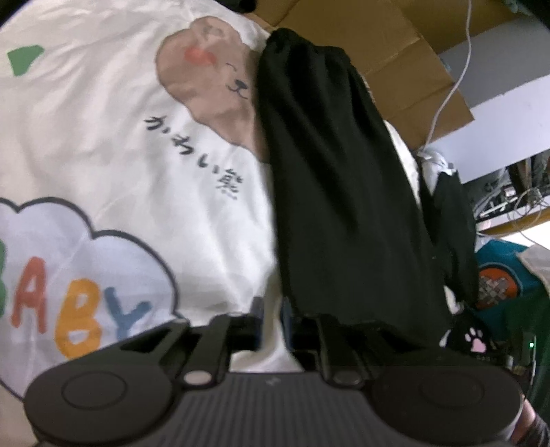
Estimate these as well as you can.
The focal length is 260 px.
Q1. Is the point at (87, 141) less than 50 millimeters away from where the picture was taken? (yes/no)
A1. No.

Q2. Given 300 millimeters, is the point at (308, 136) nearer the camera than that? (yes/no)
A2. Yes.

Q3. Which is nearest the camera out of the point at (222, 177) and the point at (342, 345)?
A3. point at (342, 345)

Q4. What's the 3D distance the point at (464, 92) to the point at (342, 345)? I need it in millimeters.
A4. 689

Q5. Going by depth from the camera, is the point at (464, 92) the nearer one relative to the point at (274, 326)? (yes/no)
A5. No.

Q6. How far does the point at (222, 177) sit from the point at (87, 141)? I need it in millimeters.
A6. 109

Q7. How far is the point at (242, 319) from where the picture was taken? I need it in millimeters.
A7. 103

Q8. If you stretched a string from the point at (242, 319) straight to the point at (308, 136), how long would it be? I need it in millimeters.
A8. 200

